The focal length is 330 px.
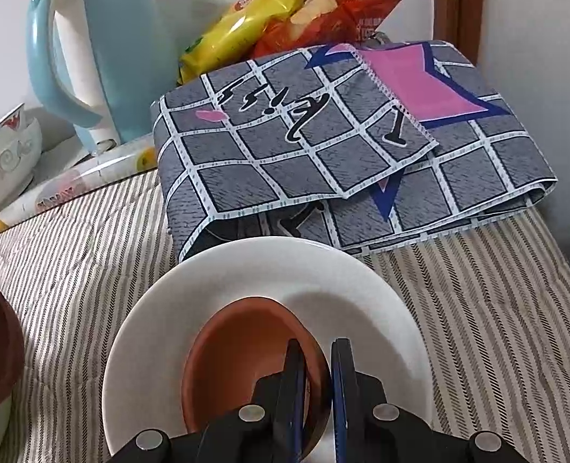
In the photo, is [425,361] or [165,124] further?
[165,124]

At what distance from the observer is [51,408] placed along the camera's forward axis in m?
0.162

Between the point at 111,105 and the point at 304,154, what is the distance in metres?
0.214

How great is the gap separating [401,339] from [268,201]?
0.097 m

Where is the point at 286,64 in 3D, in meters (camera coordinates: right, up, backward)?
(-0.001, 0.129, -0.232)

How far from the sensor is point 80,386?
0.555ft

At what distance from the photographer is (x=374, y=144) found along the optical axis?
0.208 metres

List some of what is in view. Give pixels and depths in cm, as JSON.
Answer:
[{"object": "folded grey checked cloth", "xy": [350, 146], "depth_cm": 21.2}, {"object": "striped quilt", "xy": [500, 328], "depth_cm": 14.9}, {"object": "small terracotta bowl", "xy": [248, 366], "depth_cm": 12.6}, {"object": "white bowl", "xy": [355, 291], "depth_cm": 12.4}]

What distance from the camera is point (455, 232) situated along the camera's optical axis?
194 mm

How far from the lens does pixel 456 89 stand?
0.688ft

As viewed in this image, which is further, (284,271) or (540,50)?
(540,50)

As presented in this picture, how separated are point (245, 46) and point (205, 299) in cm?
27.8

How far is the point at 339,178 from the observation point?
20.1 centimetres

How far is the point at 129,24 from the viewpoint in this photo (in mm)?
253

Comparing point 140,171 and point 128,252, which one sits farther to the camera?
point 140,171

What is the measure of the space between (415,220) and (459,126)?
0.256 ft

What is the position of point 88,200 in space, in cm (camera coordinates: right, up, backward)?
(-20.3, 3.6, -29.5)

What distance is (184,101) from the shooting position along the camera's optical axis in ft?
0.792
